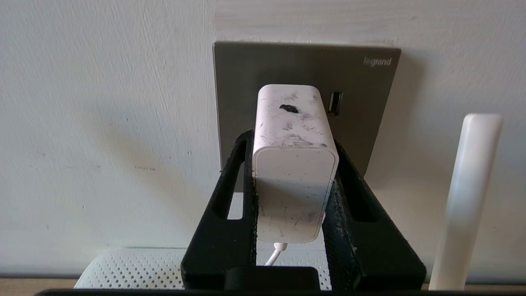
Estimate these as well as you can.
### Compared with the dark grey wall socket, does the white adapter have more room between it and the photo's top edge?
yes

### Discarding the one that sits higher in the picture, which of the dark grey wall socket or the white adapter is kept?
the white adapter

